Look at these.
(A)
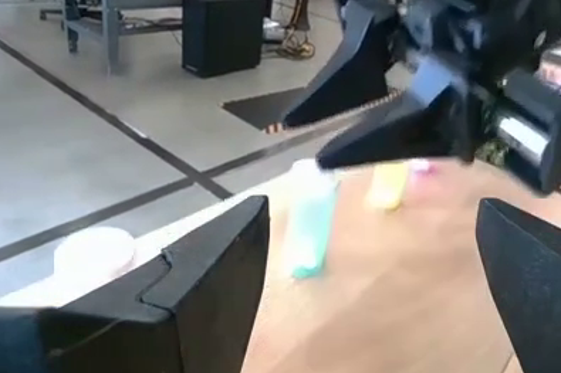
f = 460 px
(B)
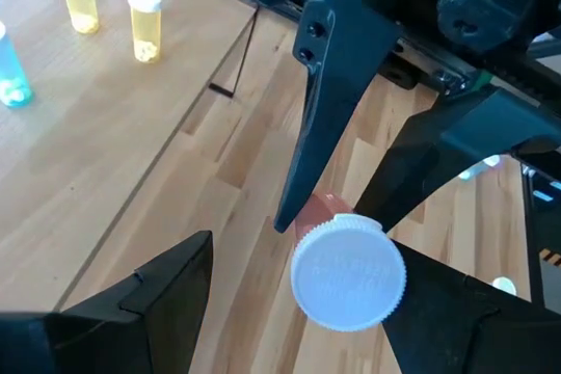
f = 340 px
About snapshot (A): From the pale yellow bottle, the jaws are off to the left as seen in the photo.
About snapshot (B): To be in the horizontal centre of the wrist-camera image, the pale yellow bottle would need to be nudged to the right.
